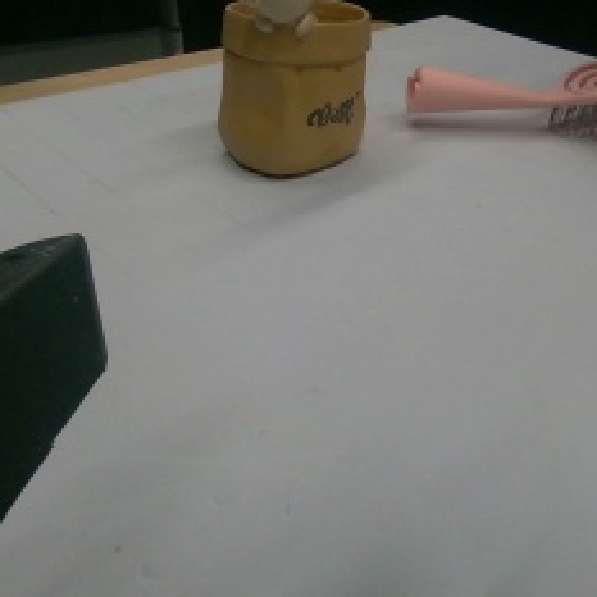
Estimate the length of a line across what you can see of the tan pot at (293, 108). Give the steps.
True size ≈ 7.4 cm
Opposite edges: (223, 83), (361, 90)
Size in the image = √((361 - 223)² + (90 - 83)²) = 138 px
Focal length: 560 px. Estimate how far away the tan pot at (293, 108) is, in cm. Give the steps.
Depth = focal length · true size / size in the image = 560 · 7.4 / 138 = 30.0 cm
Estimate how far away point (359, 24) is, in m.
0.283
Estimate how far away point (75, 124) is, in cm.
34.5
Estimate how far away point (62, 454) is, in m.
0.159
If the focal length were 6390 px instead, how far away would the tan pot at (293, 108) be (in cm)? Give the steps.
Depth = focal length · true size / size in the image = 6390 · 7.4 / 138 = 342.7 cm
